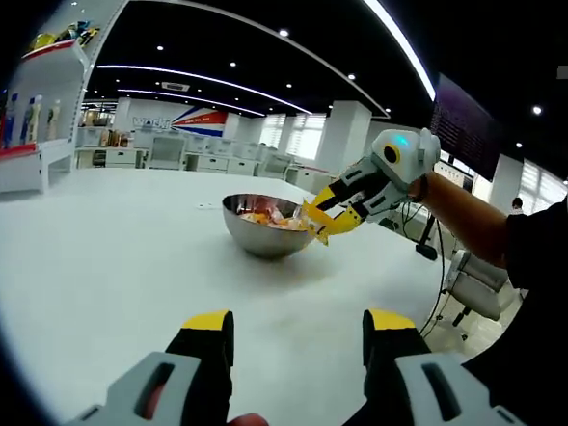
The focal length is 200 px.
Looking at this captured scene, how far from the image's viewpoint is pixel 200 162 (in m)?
2.28

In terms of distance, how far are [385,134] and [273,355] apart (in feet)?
0.96

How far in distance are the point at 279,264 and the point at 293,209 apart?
0.15 metres

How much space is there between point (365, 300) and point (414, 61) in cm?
274.2

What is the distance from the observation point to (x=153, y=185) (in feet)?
2.17

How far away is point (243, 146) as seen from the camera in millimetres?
2584

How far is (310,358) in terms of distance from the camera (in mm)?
186

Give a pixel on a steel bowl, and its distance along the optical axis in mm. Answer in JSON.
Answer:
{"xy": [265, 229], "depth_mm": 306}

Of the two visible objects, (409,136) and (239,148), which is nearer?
(409,136)

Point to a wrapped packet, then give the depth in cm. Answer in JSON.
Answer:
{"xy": [317, 234], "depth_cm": 25.4}

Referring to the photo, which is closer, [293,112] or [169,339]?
[169,339]

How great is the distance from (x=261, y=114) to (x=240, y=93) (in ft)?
3.54

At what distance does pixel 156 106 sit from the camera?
5.56 m

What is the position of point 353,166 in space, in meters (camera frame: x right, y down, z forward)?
(0.103, -0.070, 0.286)

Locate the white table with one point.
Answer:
(109, 260)

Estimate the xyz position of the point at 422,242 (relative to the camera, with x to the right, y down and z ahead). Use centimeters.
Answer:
(77.4, 16.4, 94.0)

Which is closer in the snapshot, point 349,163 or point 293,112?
point 349,163

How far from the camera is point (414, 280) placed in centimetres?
40.1

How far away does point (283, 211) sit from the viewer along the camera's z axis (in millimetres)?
476

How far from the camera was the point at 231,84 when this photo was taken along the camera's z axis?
437.4cm
